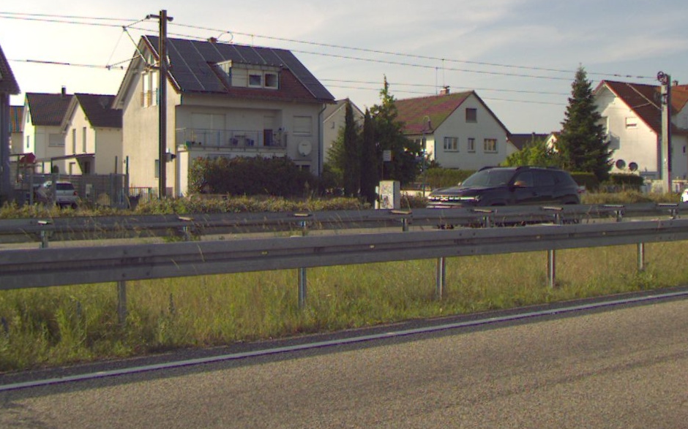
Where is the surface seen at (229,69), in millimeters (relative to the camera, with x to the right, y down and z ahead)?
(-7450, -9035, 45714)

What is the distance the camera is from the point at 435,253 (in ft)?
28.8

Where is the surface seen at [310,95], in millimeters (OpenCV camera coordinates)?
(-2301, -7776, 48629)

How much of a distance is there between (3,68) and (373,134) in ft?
78.2

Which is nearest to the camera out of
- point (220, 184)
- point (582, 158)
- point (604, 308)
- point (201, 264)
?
point (201, 264)

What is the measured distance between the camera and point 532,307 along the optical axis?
7812mm

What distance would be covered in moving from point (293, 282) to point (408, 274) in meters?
2.02

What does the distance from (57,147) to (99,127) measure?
19.3m

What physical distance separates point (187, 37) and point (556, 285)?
4354cm

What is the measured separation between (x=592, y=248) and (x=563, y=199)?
3909 millimetres

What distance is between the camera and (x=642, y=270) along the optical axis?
1047 cm

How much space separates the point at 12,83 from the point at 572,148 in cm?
4592

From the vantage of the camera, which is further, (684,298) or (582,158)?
(582,158)

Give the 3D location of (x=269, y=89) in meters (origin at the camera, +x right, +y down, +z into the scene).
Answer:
(-4.97, -7.96, 47.11)

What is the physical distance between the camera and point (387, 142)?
48144 millimetres

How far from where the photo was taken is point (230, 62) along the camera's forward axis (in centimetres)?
4566

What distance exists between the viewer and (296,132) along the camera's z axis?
49.0m

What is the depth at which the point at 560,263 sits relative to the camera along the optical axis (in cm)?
1078

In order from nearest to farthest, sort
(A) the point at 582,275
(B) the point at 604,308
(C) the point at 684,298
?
(B) the point at 604,308 → (C) the point at 684,298 → (A) the point at 582,275

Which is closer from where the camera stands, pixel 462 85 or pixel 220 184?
pixel 220 184

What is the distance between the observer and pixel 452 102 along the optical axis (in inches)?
2761

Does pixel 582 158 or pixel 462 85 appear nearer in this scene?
pixel 582 158

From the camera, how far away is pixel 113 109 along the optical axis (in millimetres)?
58701
